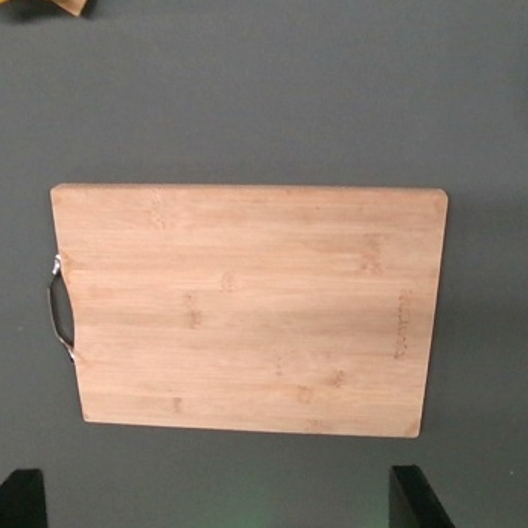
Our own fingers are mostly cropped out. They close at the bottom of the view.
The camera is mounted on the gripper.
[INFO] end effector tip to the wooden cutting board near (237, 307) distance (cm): 36
